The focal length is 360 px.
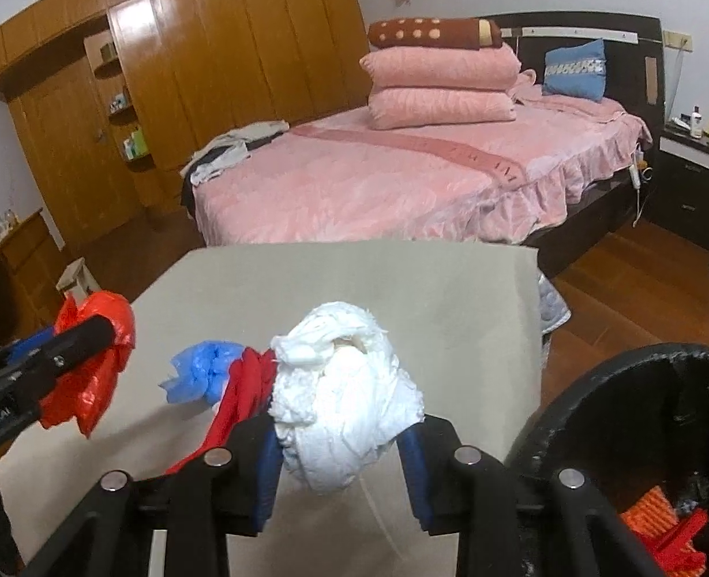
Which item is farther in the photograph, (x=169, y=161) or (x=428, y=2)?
(x=169, y=161)

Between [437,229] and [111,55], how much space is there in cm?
326.2

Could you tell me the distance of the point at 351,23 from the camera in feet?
9.39

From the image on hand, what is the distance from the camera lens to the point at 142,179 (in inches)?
109.26

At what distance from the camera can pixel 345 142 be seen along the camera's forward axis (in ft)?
4.23

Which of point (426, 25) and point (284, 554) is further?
point (426, 25)

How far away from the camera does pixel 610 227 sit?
47.11 inches

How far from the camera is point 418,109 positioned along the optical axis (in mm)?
1246

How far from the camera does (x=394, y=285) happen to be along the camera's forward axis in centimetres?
41.0

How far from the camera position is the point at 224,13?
2270 mm

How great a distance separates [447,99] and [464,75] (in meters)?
0.12

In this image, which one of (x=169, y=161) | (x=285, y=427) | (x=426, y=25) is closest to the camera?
(x=285, y=427)

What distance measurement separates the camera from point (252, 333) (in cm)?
38.9

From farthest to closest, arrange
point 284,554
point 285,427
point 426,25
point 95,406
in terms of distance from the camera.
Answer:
point 426,25 > point 284,554 > point 95,406 > point 285,427

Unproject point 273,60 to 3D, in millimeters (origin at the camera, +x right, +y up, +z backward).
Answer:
(-719, 2100, -2719)

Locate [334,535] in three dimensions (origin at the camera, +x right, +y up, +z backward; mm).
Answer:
(-12, -163, -193)

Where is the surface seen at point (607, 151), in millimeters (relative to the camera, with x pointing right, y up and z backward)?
(980, 535, -1035)

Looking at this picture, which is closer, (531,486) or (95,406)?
(531,486)

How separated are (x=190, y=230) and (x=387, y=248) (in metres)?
2.30

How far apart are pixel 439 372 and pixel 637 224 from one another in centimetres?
163.8

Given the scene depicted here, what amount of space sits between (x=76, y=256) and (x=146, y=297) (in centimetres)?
342.4

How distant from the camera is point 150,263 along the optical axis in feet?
6.83

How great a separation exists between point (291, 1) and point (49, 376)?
3659 millimetres
